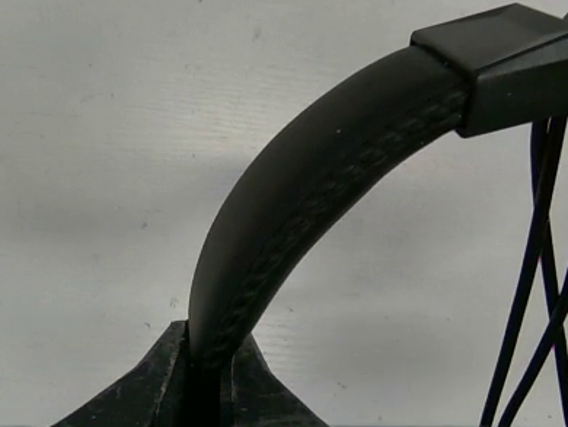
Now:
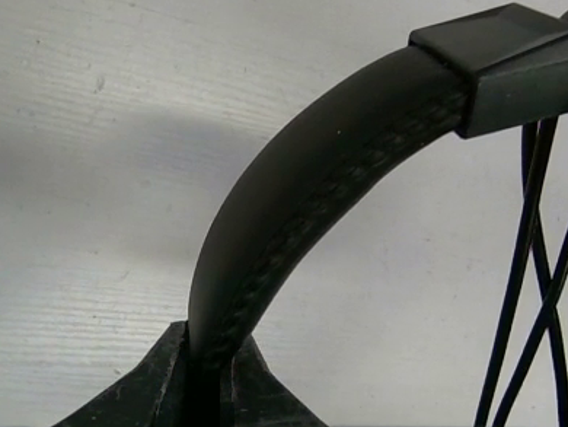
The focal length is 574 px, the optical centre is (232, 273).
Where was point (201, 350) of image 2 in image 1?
on the gripper
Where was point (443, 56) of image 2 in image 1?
on the gripper
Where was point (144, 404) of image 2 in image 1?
on the gripper
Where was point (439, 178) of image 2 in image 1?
out of view
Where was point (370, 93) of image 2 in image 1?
on the gripper
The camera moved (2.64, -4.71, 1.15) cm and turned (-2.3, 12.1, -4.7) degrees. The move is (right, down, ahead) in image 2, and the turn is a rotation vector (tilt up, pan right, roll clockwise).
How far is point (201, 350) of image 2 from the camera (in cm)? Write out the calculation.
In image 1: it moves with the camera, so can't triangulate
Depth by eye ≈ 10.9 cm
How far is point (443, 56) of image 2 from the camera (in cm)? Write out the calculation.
In image 1: it moves with the camera, so can't triangulate
Depth by eye ≈ 9.1 cm
